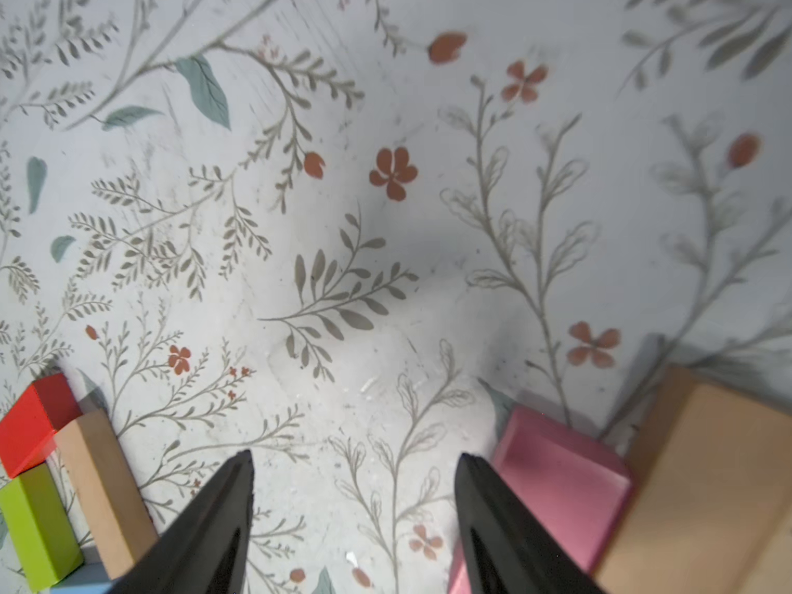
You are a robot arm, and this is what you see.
1. From the viewpoint of someone facing the lens, which side is the plain tan wooden block seen at <119, 521> on when compared to the pink block seen at <566, 475>, left or right?
Right.
2. To slide the red block seen at <46, 408> away from the centre of the photo, which side of it should you push on, left or right?
Right.
3. Suppose the image is mirrored so that its left and right trade places. Is the lime green block seen at <42, 536> then on the left or right side?
Right.
4. If this photo were flipped top-to-bottom, would the pink block seen at <566, 475> be to the right or left of the plain tan wooden block seen at <119, 521>?
Right.
5. Would the lime green block seen at <42, 536> need a longer hook than the pink block seen at <566, 475> to pull it in to the camera?
Yes.
6. Which of the lime green block seen at <42, 536> or the pink block seen at <566, 475> would a ball rolled straight from the camera at constant speed take longer to hit, if aimed at each in turn?
The lime green block.
